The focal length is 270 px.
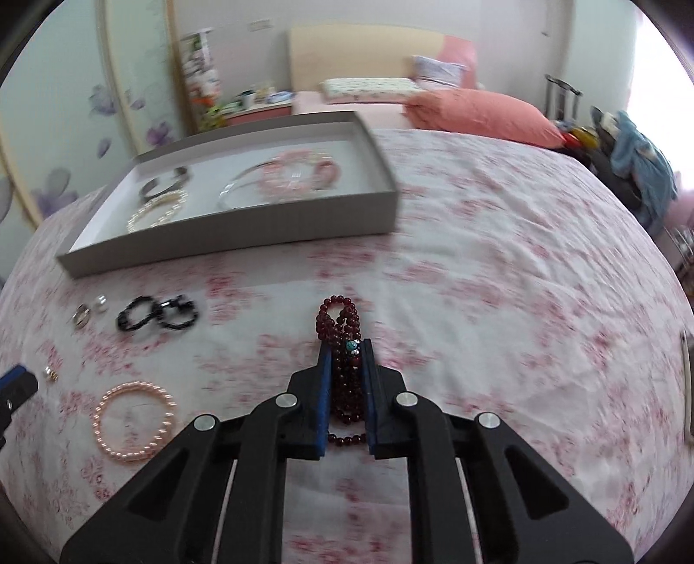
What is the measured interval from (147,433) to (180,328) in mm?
67

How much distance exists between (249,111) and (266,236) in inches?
71.33

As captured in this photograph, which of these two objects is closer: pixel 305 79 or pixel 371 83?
pixel 371 83

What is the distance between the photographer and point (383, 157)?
0.626 ft

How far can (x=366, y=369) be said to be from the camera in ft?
0.299

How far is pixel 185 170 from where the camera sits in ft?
0.836

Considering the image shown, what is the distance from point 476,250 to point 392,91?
1.684 meters

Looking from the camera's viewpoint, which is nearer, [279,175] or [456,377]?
[456,377]

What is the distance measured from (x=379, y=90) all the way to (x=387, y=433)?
1.803m

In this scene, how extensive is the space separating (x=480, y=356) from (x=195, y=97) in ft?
7.268

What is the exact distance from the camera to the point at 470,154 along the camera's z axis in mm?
283

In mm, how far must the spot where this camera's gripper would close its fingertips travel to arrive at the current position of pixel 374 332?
18

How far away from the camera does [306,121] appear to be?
289 millimetres

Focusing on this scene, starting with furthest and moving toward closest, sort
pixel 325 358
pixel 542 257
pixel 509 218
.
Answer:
pixel 509 218 > pixel 542 257 > pixel 325 358

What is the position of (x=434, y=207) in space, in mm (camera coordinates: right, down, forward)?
(73, -61, 206)

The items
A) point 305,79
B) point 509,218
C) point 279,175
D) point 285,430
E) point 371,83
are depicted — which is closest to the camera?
point 285,430

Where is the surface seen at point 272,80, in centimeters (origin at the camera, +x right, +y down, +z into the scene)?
(-56.3, -153.5, 155.5)

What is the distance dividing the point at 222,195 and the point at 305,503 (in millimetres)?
246

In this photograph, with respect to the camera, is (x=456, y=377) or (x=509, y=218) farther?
(x=509, y=218)

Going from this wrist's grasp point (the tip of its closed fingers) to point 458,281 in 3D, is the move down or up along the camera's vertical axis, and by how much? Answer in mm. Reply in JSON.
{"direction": "up", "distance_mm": 37}

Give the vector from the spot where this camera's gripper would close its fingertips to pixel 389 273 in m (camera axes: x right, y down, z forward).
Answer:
(0.025, -0.041, 0.032)

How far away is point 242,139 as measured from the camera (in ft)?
0.949

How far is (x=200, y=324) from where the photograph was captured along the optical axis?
0.140 metres

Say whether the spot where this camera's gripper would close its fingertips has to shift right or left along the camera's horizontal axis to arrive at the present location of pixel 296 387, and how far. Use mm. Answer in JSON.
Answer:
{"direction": "left", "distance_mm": 18}

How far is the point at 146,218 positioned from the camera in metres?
0.214

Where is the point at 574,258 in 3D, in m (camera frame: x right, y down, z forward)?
(0.197, -0.020, 0.169)

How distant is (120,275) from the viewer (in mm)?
167
